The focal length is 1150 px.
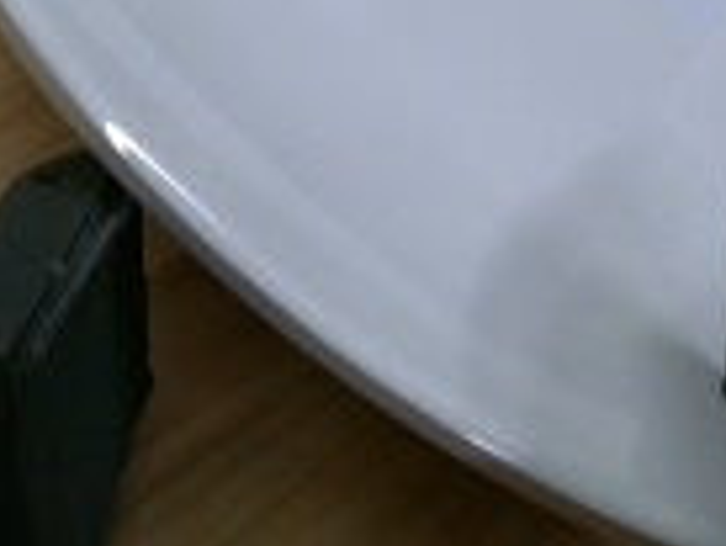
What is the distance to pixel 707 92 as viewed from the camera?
0.15 meters

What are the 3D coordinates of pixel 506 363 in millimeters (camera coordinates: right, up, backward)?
(12, -7, -98)

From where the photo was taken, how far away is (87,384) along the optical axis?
0.254ft

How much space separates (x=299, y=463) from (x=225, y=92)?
3.8 centimetres

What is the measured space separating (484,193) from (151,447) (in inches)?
1.63

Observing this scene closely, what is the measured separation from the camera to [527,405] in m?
0.09

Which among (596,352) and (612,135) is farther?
(612,135)

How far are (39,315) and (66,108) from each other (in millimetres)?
20

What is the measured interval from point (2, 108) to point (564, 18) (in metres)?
0.07

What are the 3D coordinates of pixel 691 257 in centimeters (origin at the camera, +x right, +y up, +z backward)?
(3.5, 0.2, -12.4)

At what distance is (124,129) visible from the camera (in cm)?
8.3

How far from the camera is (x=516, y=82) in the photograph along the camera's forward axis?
0.14 m

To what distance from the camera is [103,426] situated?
81 millimetres

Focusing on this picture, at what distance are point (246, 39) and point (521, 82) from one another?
0.133 feet

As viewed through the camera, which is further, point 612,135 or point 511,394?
point 612,135

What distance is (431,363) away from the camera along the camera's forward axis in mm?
90

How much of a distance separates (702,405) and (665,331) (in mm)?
11

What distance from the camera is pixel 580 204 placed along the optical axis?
0.12 m

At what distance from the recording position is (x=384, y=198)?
0.347 ft

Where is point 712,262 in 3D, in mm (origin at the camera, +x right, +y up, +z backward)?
(37, 1, -124)
